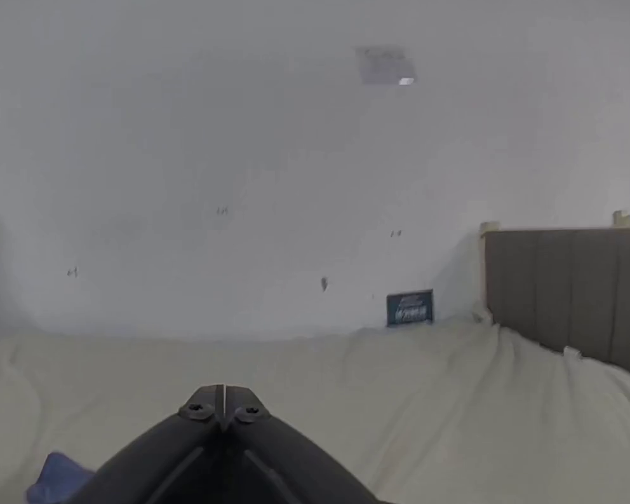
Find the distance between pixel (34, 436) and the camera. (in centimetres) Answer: It's 45.2 centimetres away.
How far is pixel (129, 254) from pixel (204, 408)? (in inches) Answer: My estimate is 51.3 inches.
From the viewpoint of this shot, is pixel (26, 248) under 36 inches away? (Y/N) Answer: N.
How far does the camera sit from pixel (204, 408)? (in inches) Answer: Close to 3.7 inches.
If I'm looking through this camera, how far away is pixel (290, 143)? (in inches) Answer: Pixel (290, 143) sits about 49.1 inches away.
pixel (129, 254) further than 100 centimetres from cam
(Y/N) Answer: Y.
